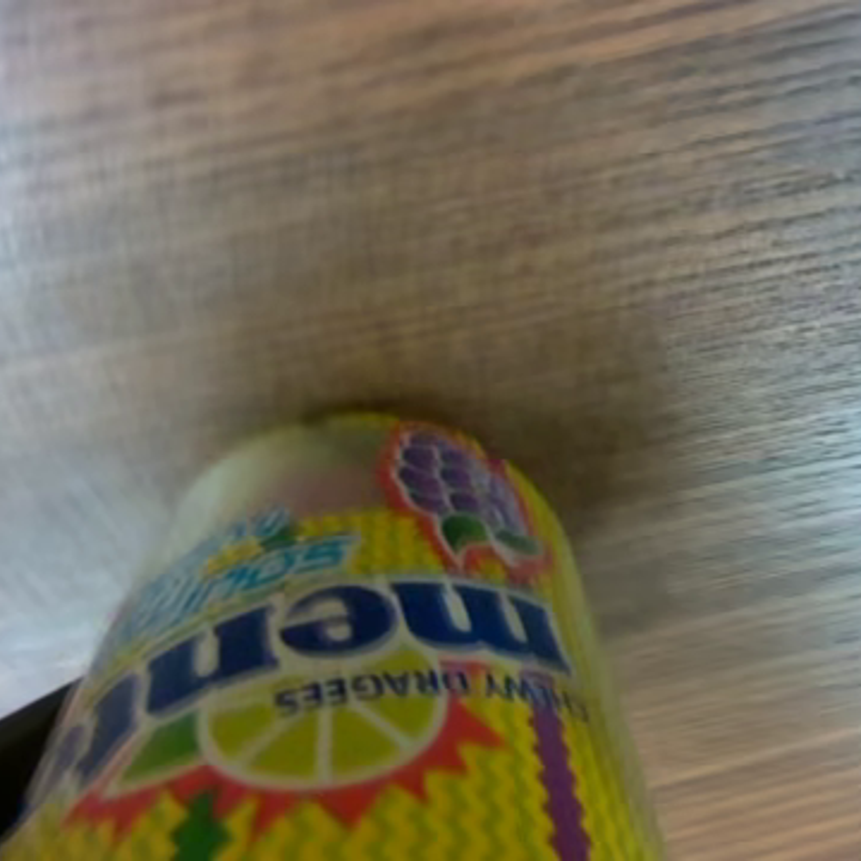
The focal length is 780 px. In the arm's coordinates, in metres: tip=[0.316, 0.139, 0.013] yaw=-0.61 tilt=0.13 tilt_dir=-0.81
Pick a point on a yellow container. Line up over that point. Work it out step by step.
Yellow container: pixel (340, 704)
Where the gripper would land: (485, 584)
Offset right in the picture ≈ -0.015 m
Offset up in the picture ≈ 0.029 m (measured parallel to the ground, though from here the point appears below the landing spot)
Picture right, in the arm's axes = (cos(yaw), sin(yaw)) = (cos(-0.61), sin(-0.61)) = (0.820, -0.573)
Picture up, in the arm's axes = (-sin(yaw), cos(yaw)) = (0.573, 0.820)
Move = offset right × picture right + offset up × picture up = -0.015 × (0.820, -0.573) + 0.029 × (0.573, 0.820) = (0.004, 0.032) m
Goal = tip + move = (0.316, 0.139) + (0.004, 0.032) = (0.320, 0.171) m
Length of the move = √(0.004² + 0.032²) = 0.032 m
Lined up already (within 0.02 m)? 0.032 ≥ 0.02, so no
